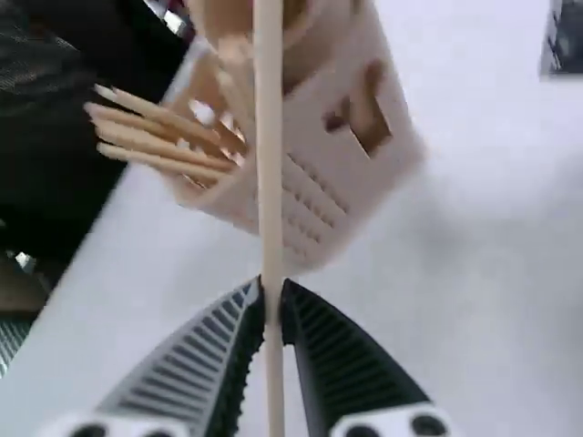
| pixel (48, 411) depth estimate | 43.0 cm |
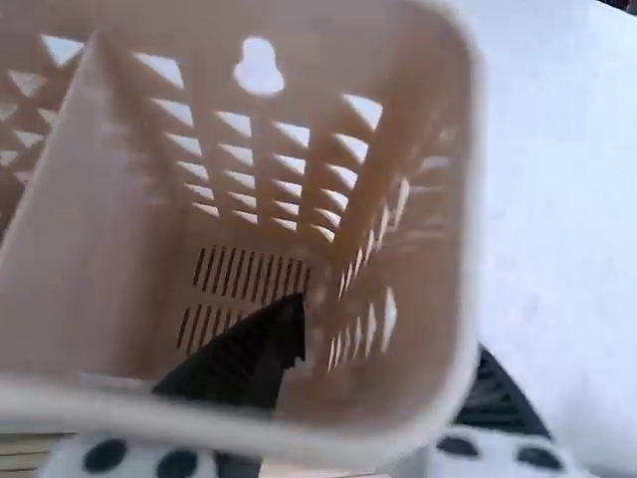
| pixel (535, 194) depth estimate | 24.7 cm |
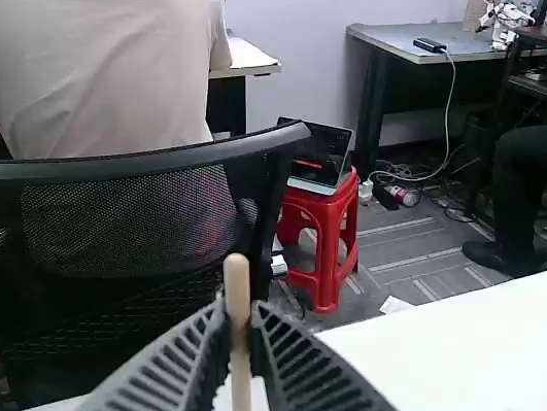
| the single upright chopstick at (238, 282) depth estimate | 12.2 cm |
